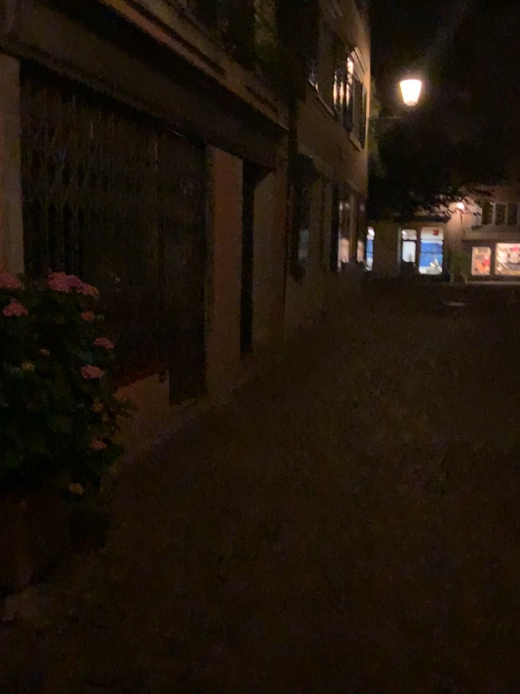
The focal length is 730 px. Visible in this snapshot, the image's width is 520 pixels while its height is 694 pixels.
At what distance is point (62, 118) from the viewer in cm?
400

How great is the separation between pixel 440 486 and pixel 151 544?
69.4 inches

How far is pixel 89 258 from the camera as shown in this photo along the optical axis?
4.33 metres

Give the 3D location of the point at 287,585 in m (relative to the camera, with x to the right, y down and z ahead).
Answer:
(0.12, 1.03, 3.15)

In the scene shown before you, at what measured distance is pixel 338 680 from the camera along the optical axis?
2483mm

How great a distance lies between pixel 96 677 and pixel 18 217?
2.10m

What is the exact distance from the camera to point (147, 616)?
2876 millimetres

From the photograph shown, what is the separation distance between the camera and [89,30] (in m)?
3.99

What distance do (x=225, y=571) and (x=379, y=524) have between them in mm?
928

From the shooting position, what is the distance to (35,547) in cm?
310

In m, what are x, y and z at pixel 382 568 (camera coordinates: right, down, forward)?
(0.55, 1.00, 3.28)

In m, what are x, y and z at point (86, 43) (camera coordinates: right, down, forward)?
(-0.95, -1.66, 3.98)

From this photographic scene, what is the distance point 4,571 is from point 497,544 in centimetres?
223

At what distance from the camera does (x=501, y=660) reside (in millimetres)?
2544

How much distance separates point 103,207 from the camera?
176 inches

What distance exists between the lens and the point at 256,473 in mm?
4502
